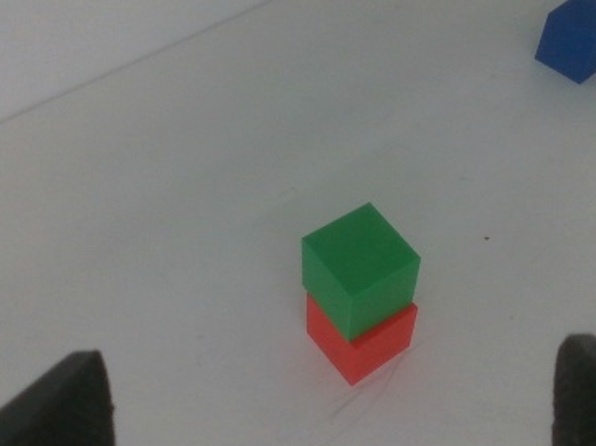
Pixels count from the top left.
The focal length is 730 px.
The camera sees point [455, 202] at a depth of 56.9 centimeters.
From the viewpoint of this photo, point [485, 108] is 63.2 centimeters away.
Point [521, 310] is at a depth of 50.6 centimeters.
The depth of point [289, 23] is 71.8 centimeters.
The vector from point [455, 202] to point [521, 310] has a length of 10.5 centimeters.
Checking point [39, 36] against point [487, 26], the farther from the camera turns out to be point [487, 26].
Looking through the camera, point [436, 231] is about 55.3 centimeters away.
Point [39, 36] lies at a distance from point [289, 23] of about 23.9 centimeters.
